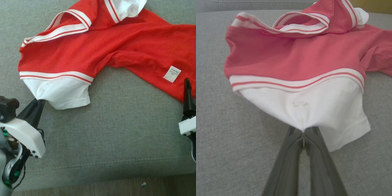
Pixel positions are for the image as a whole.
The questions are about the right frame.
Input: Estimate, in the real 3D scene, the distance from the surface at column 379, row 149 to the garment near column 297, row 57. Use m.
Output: Best guess: 0.15 m.
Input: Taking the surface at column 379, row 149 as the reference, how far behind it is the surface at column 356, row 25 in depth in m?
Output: 0.10 m farther.
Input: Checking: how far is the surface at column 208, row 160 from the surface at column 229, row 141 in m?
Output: ~0.02 m
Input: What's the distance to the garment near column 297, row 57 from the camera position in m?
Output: Its depth is about 0.18 m.
